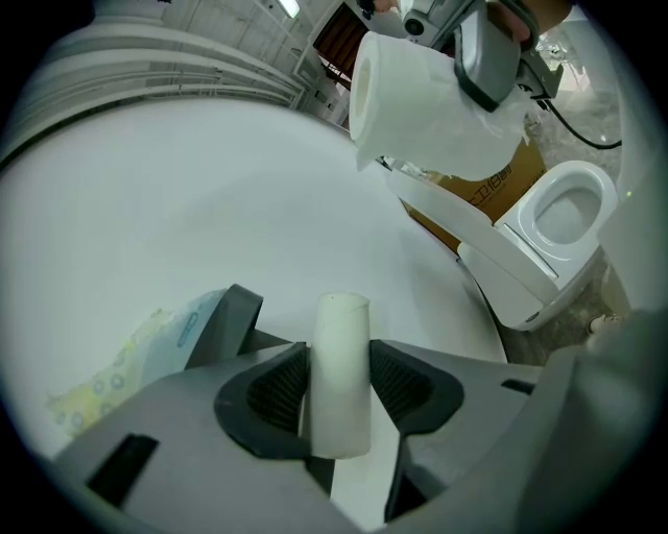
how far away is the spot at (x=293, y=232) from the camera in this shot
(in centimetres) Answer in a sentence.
The distance between the lens and the spot at (x=293, y=232) is 27.4 cm.

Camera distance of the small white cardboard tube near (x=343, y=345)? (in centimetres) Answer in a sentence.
From the viewpoint of this photo, the small white cardboard tube near (x=343, y=345) is 9.2 cm away.

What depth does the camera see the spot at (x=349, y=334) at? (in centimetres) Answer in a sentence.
The spot at (x=349, y=334) has a depth from the camera of 9.5 cm.

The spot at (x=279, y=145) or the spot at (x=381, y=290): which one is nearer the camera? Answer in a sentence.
Between the spot at (x=381, y=290) and the spot at (x=279, y=145), the nearer to the camera turns out to be the spot at (x=381, y=290).

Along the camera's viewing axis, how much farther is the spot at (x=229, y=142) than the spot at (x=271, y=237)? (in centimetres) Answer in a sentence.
With the spot at (x=271, y=237) set to zero depth, the spot at (x=229, y=142) sits at 13.3 cm.

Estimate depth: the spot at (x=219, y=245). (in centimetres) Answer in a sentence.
From where the picture was taken, the spot at (x=219, y=245) is about 18.6 cm away.

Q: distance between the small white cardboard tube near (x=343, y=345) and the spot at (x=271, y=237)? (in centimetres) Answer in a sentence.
The spot at (x=271, y=237) lies at a distance from the small white cardboard tube near (x=343, y=345) of about 20.7 cm.

